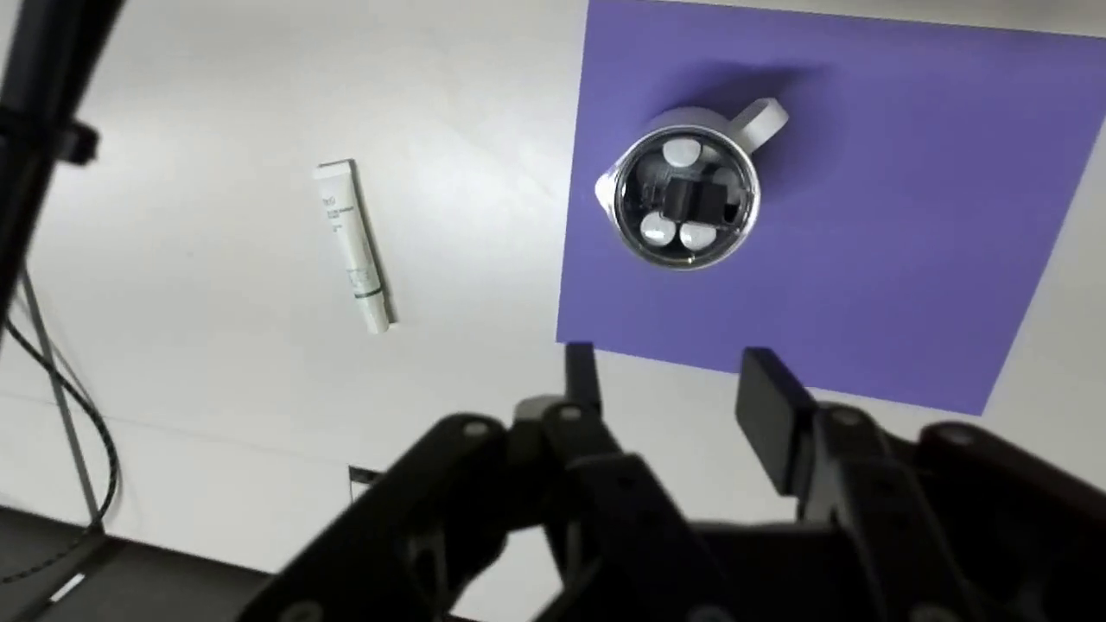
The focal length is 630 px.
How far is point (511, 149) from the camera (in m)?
0.477
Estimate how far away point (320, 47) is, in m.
0.476
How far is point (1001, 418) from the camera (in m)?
0.479
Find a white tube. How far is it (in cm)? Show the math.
Location: (350, 237)
Endpoints: (331, 164), (374, 333)
Apparent size = √((374 − 331)² + (333 − 164)²) = 174 px
Physical size ≈ 14.3 cm
Distance from the camera = focal length × physical size ÷ apparent size = 630 × 14.3 ÷ 174 = 51.8 cm
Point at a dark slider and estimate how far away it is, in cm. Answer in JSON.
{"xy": [695, 201], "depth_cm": 36.8}
